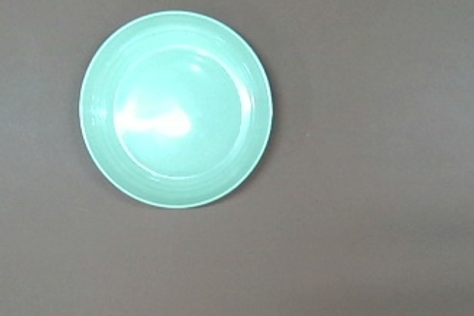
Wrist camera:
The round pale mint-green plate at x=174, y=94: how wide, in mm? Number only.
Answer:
199
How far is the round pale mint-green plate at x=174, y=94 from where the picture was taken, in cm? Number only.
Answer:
59.1
